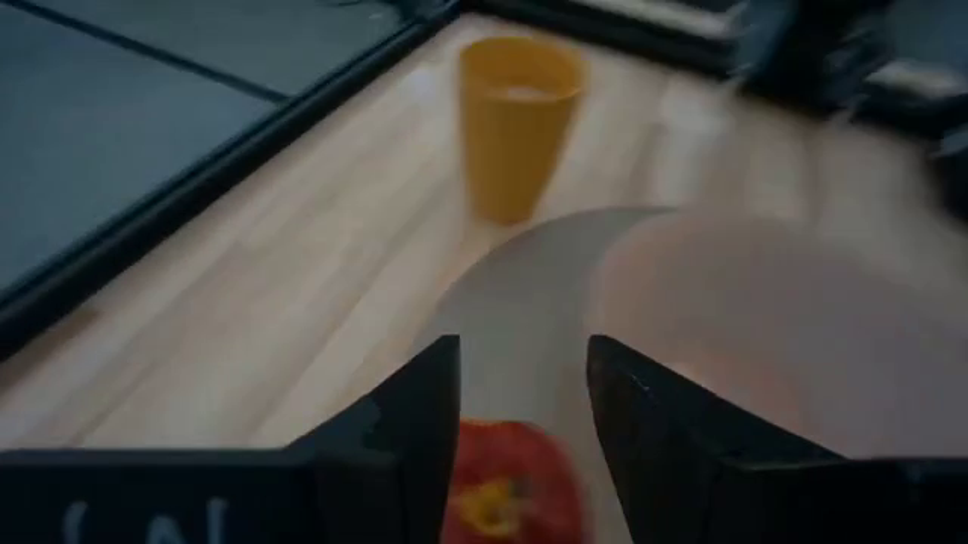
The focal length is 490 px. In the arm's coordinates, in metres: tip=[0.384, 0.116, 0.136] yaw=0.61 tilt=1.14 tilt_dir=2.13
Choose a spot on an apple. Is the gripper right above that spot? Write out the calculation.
Apple: at (498, 481)
Going straight down, the gripper lands at: (503, 469)
Error right in the picture: about -0.001 m
Error up in the picture: about -0.004 m
Picture right, in the arm's axes = (cos(yaw), sin(yaw)) = (cos(0.61), sin(0.61)) = (0.820, 0.573)
Picture up, in the arm's axes = (-sin(yaw), cos(yaw)) = (-0.573, 0.820)
Move = error right * picture right + error up * picture up = -0.001 * (0.820, 0.573) + (-0.004) * (-0.573, 0.820) = (0.001, -0.004) m
New position = tip + move = (0.384, 0.116) + (0.001, -0.004) = (0.385, 0.112) m
Length of the move = sqrt(0.001^2 + (-0.004)^2) = 0.004 m
Lined up (within 0.02 m)? 0.004 < 0.02, so yes
